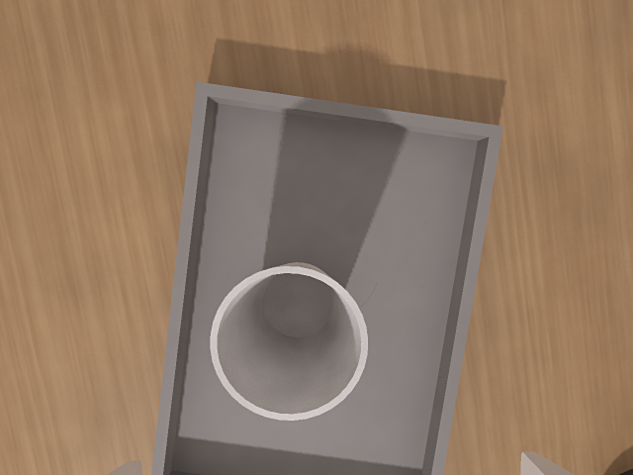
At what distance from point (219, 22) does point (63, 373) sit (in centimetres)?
23.6

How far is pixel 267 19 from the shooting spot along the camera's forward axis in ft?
0.919

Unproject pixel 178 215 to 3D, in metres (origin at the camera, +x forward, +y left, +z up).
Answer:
(0.291, 0.084, 0.014)

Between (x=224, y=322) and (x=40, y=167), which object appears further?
(x=40, y=167)

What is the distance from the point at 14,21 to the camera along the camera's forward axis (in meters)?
0.281

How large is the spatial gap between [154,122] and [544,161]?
9.28 inches

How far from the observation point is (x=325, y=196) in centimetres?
28.6

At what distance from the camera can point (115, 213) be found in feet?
0.955

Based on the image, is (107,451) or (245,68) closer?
(245,68)

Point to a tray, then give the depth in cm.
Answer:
[348, 223], 28.8 cm

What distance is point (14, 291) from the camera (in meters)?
0.296

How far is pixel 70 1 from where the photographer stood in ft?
0.919

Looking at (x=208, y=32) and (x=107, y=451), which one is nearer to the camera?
(x=208, y=32)

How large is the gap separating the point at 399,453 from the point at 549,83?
245 millimetres

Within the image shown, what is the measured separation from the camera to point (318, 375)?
238 millimetres

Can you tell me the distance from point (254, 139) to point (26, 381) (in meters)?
0.209

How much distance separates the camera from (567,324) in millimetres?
295

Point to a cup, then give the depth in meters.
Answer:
[289,342], 0.281 meters

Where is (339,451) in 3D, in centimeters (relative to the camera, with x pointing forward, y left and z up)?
(30.1, -1.5, -13.5)
